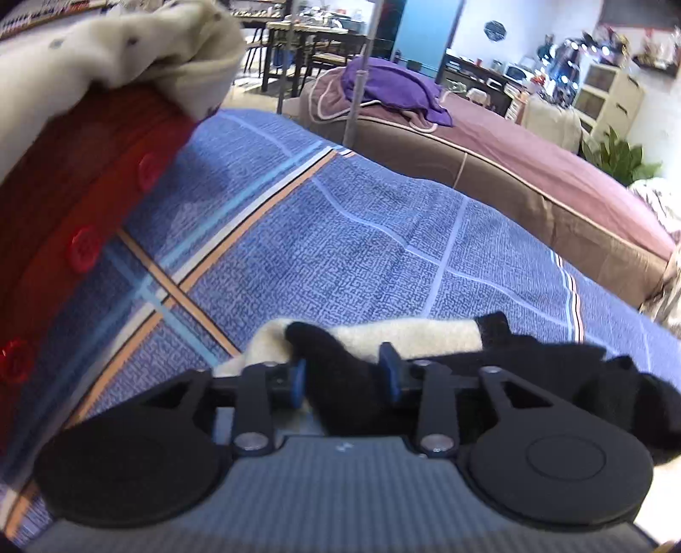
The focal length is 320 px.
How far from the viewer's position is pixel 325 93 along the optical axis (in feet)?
2.335

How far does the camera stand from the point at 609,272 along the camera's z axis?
25.57 inches

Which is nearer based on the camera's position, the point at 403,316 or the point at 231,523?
the point at 231,523

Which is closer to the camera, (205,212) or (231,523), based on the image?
(231,523)

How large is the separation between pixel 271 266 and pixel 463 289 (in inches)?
6.01

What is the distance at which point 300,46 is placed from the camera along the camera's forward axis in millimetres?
2605

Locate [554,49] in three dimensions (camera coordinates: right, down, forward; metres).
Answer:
(2.854, -3.043, 2.691)

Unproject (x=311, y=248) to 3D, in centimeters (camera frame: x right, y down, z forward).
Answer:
(-2.1, -2.3, 23.7)

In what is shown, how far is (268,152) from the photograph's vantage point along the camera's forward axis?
10.23 inches

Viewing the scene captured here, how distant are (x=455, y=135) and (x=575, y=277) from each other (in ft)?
1.529

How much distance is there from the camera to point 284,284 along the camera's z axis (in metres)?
0.215

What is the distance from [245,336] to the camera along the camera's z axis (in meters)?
0.189

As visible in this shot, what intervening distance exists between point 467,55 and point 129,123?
5.789 m

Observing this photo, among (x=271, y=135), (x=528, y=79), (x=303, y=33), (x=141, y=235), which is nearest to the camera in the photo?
(x=141, y=235)

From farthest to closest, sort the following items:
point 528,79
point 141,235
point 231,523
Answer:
point 528,79 → point 141,235 → point 231,523

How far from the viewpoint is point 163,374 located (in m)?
0.153

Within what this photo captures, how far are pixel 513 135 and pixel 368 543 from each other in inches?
41.50

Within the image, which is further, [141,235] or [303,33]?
[303,33]

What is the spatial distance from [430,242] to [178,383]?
240mm

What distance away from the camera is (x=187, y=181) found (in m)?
0.201

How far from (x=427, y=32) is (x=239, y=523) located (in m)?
6.004

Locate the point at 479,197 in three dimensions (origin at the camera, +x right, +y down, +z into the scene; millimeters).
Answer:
(308, -180, 645)

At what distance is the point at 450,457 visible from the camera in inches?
2.29
